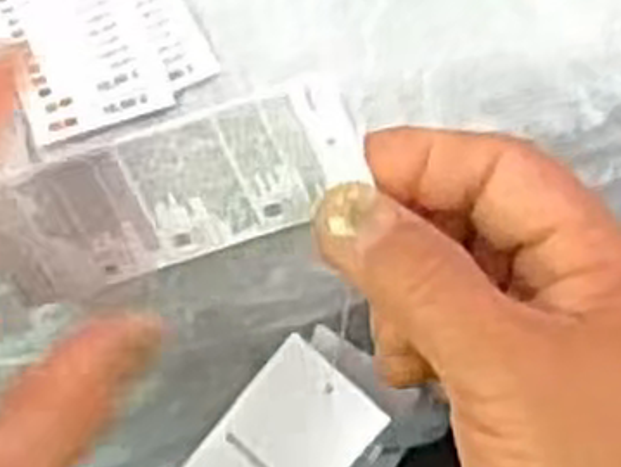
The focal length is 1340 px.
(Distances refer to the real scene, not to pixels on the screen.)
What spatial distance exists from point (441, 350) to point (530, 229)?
0.127 feet

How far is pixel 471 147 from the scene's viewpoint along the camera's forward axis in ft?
1.046

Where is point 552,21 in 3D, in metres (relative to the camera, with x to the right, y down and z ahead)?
(0.076, -0.066, 0.426)

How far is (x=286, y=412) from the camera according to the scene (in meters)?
0.463

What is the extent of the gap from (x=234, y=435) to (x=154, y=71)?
136 mm

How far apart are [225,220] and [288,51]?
0.108m

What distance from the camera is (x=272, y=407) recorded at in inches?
18.31

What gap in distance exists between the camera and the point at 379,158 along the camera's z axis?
320 mm

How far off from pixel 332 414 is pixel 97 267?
148 millimetres

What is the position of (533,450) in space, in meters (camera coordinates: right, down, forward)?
(0.046, 0.045, 0.284)

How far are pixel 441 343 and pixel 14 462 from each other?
3.87 inches

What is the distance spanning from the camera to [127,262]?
0.333 metres

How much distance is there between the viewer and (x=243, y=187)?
1.049ft

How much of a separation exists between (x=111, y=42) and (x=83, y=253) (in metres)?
0.105

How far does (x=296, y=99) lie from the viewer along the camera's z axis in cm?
30.5

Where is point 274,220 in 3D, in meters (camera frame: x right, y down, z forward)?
(-0.009, -0.003, 0.326)

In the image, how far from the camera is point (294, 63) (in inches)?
16.46

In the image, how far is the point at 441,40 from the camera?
1.393 ft
